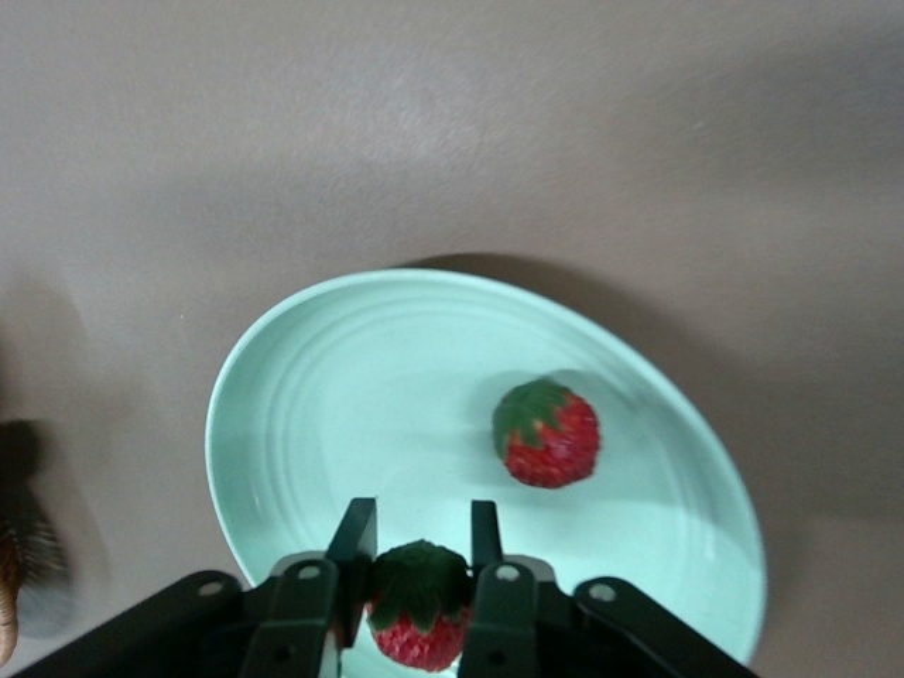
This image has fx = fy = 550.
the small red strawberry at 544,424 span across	3.1 cm.
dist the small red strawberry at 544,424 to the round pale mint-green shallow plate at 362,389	7.6 cm.
